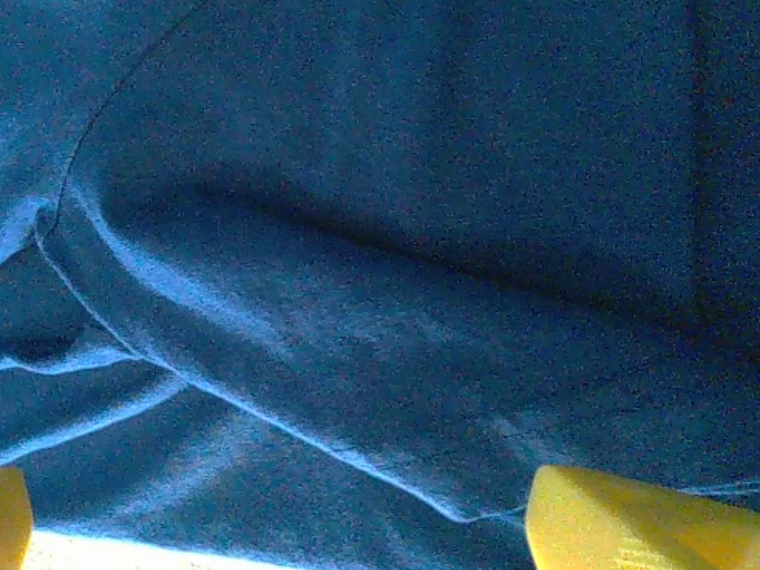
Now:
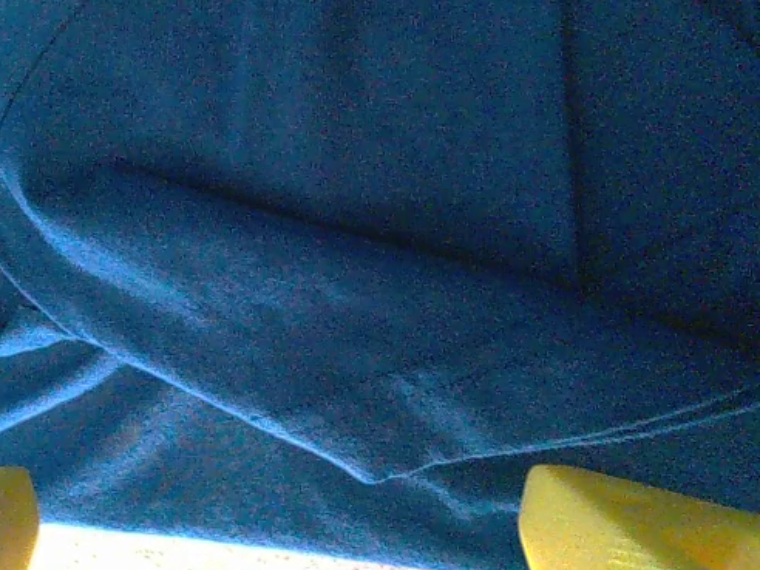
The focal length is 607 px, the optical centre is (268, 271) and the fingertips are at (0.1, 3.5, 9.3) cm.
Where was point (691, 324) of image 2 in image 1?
out of view
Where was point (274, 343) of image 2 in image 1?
[364, 376]
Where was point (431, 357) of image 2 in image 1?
[536, 398]
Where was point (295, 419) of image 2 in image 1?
[383, 453]
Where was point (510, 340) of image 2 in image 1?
[625, 385]
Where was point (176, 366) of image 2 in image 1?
[254, 394]
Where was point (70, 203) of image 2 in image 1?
[149, 225]
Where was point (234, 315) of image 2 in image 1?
[321, 347]
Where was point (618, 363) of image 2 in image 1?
[747, 415]
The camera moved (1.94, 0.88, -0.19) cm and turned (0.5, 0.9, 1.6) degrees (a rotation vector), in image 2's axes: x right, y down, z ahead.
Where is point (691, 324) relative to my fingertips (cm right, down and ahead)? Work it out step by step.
Same point in image 1: out of view, so can't triangulate
Depth ≈ 12.0 cm
Right of the camera = (x − centre x) × depth / focal length = (691 − 268) × 12.0 / 607 = 8.4 cm
Down from the camera = (y − centre y) × depth / focal length = (324 − 271) × 12.0 / 607 = 1.0 cm
Offset = (right, down, depth) − fingertips = (8.4, 1.0, 12.0) − (0.1, 3.5, 9.3) = (8.3, -2.5, 2.7) cm
Is that point where the fingertips would close? no
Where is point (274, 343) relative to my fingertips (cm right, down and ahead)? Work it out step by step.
Same point in image 1: (364, 376)
Lens distortion: small
Without the rotation = (364, 376) rotated by (-0.5, -0.9, -1.6) degrees = (357, 379)
Parallax in x = 357 − 274 = 83 px
Pixels from centre = 357 − 268 = 89 px
Depth = (focal length × move right − pixels from centre × move ahead) / parallax = (607 × 1.94 − 89 × (-0.19)) / 83 = (1177.58 − (-16.91)) / 83 = 1194.49 / 83 = 14.4 cm
Right of the camera = (x − centre x) × depth / focal length = (274 − 268) × 14.4 / 607 = 0.1 cm
Down from the camera = (y − centre y) × depth / focal length = (343 − 271) × 14.4 / 607 = 1.7 cm
Offset = (right, down, depth) − fingertips = (0.1, 1.7, 14.4) − (0.1, 3.5, 9.3) = (0.0, -1.8, 5.1) cm
Is that point where the fingertips would close? no
